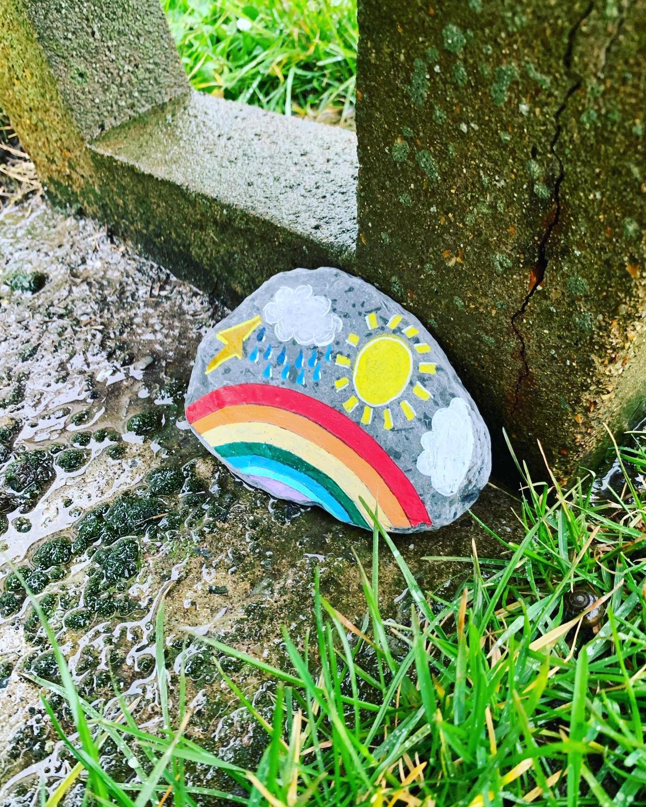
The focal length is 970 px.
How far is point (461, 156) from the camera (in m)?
0.286
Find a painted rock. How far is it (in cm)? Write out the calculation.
Location: (339, 405)
Edges: (213, 330), (480, 487)
Apparent size = sqrt((480 - 213)^2 + (487 - 330)^2) = 310 px
True size ≈ 10.5 cm
Distance = focal length * true size / apparent size = 970 * 10.5 / 310 = 32.9 cm
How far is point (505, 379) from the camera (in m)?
0.321
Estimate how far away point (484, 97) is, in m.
0.272
